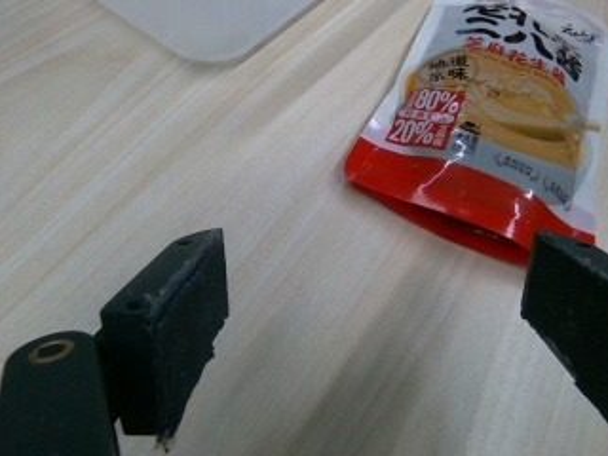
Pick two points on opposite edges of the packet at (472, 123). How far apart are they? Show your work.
Actual size ~ 9.8 cm
Endpoints: (375, 113), (600, 138)
Apparent size = sqrt((600 - 375)**2 + (138 - 113)**2) = 226 px
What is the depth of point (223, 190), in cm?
14.9
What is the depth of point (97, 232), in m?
0.136
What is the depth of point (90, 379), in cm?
5.6
